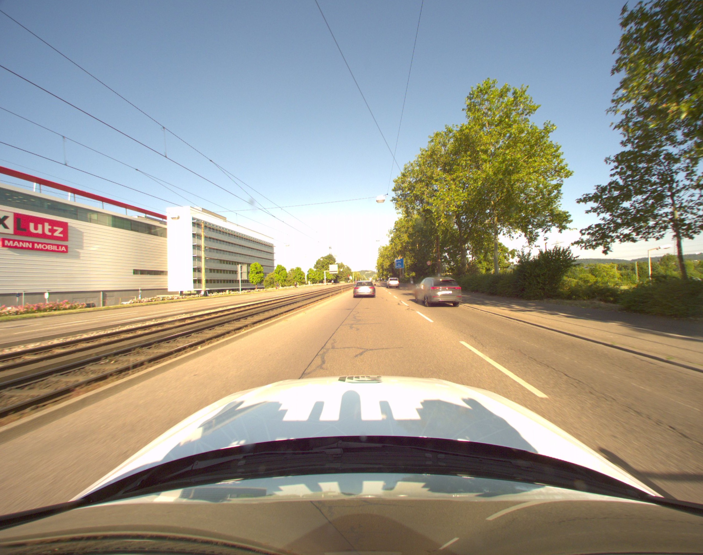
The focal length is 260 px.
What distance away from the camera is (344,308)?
14.1 m

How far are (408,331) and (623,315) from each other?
8014mm

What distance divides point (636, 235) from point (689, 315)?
13.2 feet

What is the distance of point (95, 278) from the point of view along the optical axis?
2651 inches

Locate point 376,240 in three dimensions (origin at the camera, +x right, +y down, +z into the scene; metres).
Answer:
(3.51, -6.05, 45.87)

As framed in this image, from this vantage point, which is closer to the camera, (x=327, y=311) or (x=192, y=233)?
(x=327, y=311)

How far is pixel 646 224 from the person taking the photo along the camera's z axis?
993 centimetres

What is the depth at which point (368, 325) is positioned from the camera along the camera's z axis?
8.55 m

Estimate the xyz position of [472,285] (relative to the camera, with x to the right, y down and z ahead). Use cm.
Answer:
(1083, 87, 2464)

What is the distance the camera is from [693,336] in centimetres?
623

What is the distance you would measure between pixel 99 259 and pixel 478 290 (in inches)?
3539

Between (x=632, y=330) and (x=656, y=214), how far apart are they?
470cm

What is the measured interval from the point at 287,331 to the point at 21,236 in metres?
81.4

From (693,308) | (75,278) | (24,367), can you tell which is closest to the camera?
(24,367)

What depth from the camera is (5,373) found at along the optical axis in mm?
5214

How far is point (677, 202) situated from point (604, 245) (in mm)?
2341

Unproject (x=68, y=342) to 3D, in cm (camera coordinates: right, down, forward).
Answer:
(-906, 207, 827)

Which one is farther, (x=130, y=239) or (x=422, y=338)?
(x=130, y=239)

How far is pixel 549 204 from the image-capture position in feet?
63.6

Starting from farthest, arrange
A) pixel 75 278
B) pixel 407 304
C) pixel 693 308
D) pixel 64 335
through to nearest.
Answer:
1. pixel 75 278
2. pixel 407 304
3. pixel 64 335
4. pixel 693 308

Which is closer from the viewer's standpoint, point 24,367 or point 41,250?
point 24,367

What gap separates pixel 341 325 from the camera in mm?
8561

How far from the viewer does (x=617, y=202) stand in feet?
32.5
